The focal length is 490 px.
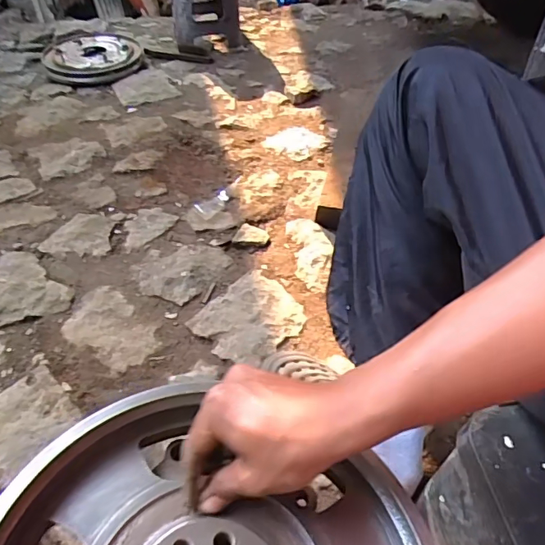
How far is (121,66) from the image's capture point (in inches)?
57.17

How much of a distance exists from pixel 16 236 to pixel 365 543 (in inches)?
34.84

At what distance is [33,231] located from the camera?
98.2 centimetres

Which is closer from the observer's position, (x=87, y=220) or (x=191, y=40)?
(x=87, y=220)

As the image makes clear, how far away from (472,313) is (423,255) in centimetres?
20.5

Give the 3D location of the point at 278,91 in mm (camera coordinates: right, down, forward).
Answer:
(18, -534, 1432)

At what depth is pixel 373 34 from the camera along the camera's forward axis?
183.9 centimetres

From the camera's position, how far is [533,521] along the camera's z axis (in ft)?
1.276

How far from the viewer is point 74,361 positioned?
0.777 metres

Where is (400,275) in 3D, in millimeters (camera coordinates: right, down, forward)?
(135, 3, 515)

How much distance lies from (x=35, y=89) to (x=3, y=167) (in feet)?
1.196

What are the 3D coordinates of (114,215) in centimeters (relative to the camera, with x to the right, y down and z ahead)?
(-33.1, -11.9, 101.6)

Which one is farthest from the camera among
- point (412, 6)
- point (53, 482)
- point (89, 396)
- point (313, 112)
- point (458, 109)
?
point (412, 6)

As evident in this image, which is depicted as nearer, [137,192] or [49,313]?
[49,313]

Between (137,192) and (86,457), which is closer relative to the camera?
(86,457)

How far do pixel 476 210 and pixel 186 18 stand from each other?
140.2 cm

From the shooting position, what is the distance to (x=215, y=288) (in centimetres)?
88.1

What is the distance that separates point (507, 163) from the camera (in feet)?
1.371

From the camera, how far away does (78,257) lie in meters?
0.932

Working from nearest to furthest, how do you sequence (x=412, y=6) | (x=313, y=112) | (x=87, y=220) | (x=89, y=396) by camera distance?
(x=89, y=396)
(x=87, y=220)
(x=313, y=112)
(x=412, y=6)

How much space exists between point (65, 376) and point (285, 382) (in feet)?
1.764

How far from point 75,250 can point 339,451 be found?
778mm

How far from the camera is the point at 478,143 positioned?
42.3 centimetres
